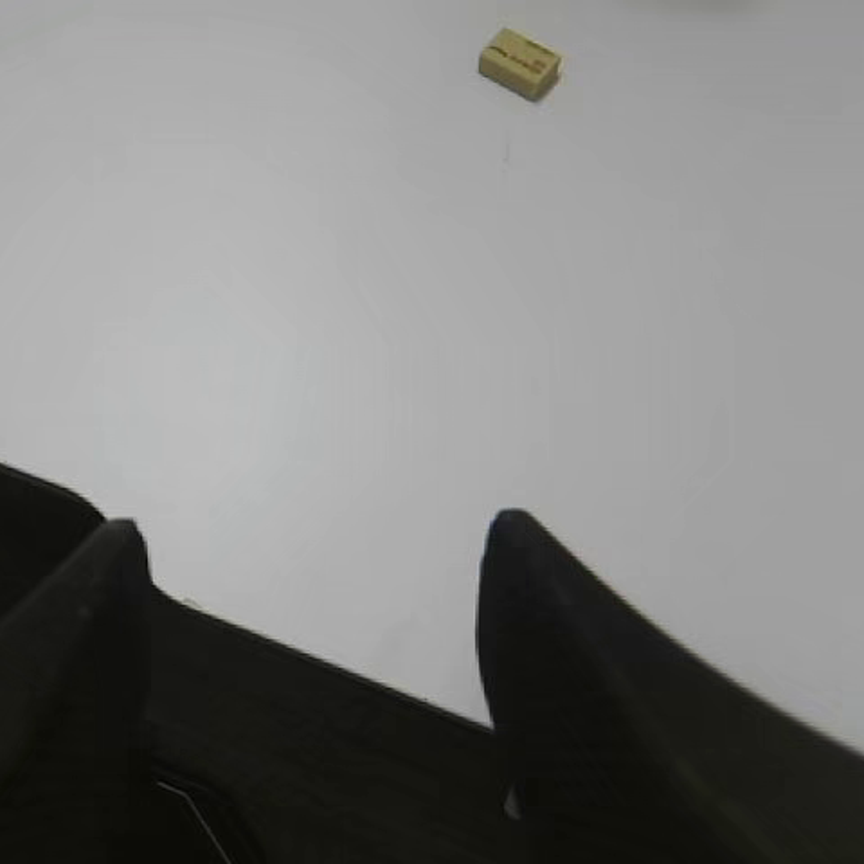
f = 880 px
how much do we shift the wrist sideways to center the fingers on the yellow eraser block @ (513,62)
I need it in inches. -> right 3.7 inches
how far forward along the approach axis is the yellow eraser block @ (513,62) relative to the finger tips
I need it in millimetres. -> 322 millimetres
